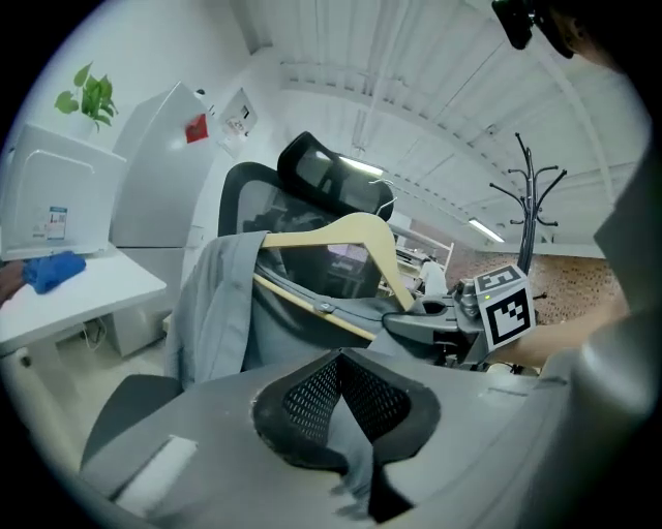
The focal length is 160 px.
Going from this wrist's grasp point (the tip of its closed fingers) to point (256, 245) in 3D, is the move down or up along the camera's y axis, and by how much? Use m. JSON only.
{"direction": "up", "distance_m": 0.080}

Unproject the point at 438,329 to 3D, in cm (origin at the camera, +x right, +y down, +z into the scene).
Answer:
(12.8, 7.7, 16.1)

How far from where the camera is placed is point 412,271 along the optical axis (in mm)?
2772

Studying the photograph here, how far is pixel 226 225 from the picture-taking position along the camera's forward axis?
268mm

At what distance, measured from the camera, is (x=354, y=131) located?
195.3cm

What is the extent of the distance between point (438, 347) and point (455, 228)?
4.342m

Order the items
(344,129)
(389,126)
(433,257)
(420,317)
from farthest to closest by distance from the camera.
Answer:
(433,257) > (344,129) > (389,126) > (420,317)

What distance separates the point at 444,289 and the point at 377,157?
247.7 cm

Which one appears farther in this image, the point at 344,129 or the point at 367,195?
the point at 344,129

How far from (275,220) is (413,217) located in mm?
4010

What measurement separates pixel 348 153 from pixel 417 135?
135.7 cm

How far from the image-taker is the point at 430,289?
207.3 centimetres

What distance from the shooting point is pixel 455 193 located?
2.407m

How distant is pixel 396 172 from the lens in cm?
262.6

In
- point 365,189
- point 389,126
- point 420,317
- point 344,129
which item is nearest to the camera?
point 420,317

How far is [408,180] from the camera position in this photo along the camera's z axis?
8.970 feet

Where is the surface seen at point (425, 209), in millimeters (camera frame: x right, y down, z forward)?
(2131, -1293, 3159)

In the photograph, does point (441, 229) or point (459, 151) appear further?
point (441, 229)

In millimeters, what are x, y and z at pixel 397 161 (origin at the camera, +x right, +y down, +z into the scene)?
(1135, -1815, 2313)

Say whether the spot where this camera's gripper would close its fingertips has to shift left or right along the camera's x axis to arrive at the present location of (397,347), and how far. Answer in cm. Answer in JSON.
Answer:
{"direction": "right", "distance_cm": 8.5}

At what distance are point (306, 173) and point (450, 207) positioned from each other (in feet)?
12.498

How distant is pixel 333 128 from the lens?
2005 millimetres

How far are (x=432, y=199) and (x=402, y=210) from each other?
0.767 m

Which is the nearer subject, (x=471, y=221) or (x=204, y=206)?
(x=204, y=206)

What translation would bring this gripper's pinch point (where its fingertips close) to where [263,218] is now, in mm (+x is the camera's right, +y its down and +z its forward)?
(-160, -157, 209)

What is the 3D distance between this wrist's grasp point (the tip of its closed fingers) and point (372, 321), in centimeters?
11.6

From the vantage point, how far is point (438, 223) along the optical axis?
334.7 centimetres
